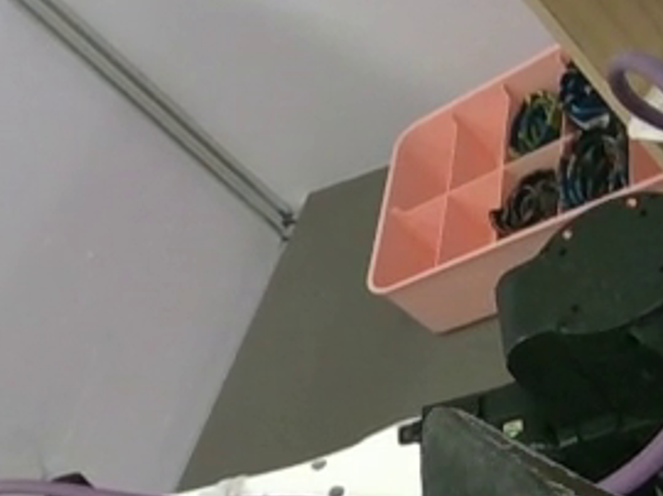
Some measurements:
For the log: distance between the spot at (x=308, y=435) and the spot at (x=367, y=60) (cm)?
41.4 centimeters.
camera to the spot at (x=315, y=60) longer than camera to the spot at (x=519, y=484)? Return a boolean.
True
Estimate depth: the spot at (x=180, y=330). In cm, please.
121.2 centimeters.
Does the spot at (x=308, y=435) fall at a range of less than 70 centimeters from the camera? Return a boolean.
False
